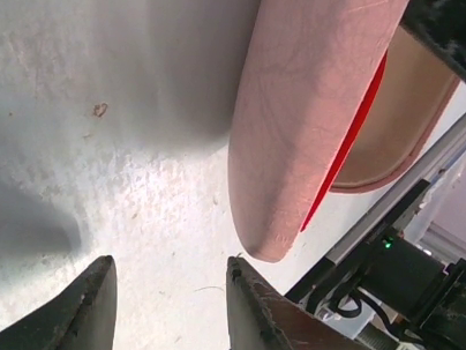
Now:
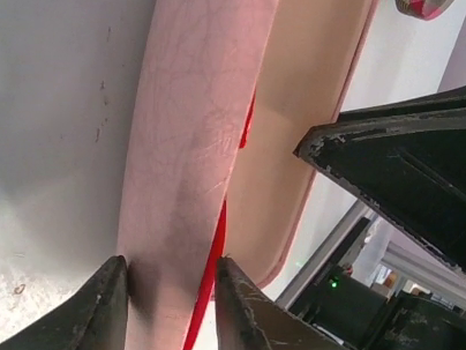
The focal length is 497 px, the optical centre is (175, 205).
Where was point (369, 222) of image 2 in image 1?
[428, 185]
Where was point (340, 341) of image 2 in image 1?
[388, 309]
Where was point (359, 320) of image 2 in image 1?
[411, 286]
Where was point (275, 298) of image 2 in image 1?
[329, 247]
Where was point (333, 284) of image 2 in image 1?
[387, 245]
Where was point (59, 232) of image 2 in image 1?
[158, 42]
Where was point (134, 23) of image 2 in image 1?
out of view
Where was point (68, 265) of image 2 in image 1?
[158, 99]
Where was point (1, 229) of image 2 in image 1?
out of view
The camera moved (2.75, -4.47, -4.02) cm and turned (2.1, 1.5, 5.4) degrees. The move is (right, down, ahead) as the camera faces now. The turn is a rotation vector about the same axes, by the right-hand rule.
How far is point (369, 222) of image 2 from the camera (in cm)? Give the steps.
Match in image 1: (428, 185)
Lens distortion: small
Without the rotation = (428, 185) rotated by (-2.1, -1.5, -5.4) degrees = (409, 181)
Disparity in y = 181 − 222 = -41 px
Pixels from centre = 181 − 205 = -24 px
Depth = (focal length × move down − pixels from centre × move ahead) ÷ disparity = (497 × (-4.47) − (-24) × (-4.02)) ÷ (-41) = (-2221.59 − 96.48) ÷ (-41) = -2318.07 ÷ (-41) = 56.5 cm
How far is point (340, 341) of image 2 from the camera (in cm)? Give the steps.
Match in image 1: (388, 309)
Lens distortion: small
Without the rotation = (388, 309) rotated by (-2.1, -1.5, -5.4) degrees = (384, 307)
Disparity in x = 384 − 340 = 44 px
Pixels from centre = 384 − 175 = 209 px
Depth = (focal length × move right − pixels from centre × move ahead) ÷ disparity = (497 × 2.75 − 209 × (-4.02)) ÷ 44 = (1366.75 − (-840.18)) ÷ 44 = 2206.93 ÷ 44 = 50.2 cm
